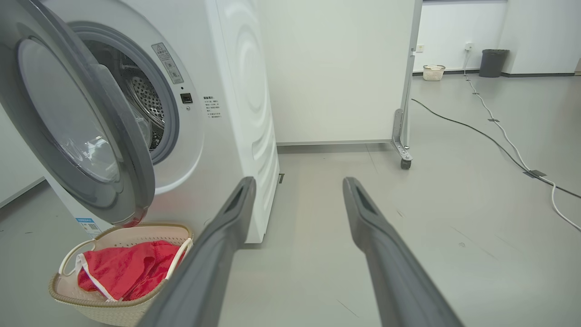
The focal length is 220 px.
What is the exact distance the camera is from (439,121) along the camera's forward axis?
4.687 ft

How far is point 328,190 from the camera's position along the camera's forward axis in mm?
898

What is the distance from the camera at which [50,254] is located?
0.715m

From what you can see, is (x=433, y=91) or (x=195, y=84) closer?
(x=195, y=84)

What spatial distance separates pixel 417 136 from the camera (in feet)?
4.184

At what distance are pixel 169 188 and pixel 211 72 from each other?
31.6 centimetres

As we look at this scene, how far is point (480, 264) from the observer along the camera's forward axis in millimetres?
566

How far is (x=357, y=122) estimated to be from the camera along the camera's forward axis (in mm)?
1058

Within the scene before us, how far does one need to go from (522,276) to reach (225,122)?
800mm

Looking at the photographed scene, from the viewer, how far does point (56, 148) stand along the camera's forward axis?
51.3 centimetres

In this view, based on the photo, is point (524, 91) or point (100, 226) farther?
point (524, 91)

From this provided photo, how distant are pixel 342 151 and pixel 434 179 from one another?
43.7 centimetres

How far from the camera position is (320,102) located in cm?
102.2

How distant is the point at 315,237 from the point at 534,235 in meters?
0.645

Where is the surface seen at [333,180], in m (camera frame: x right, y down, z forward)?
(0.192, 0.077, 0.959)

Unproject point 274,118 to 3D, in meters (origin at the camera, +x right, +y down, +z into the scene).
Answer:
(-0.069, -0.210, 1.085)

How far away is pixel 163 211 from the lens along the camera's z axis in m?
0.601

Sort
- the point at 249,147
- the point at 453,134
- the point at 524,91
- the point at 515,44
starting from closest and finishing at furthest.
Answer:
the point at 249,147 → the point at 453,134 → the point at 524,91 → the point at 515,44

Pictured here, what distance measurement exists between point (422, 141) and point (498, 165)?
1.131 ft

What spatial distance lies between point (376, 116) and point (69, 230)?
52.86 inches

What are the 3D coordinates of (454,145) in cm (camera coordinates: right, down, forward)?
(86.2, -8.9, 114.9)

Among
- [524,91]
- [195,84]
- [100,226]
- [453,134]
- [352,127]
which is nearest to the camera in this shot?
[195,84]

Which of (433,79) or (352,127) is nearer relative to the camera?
(352,127)
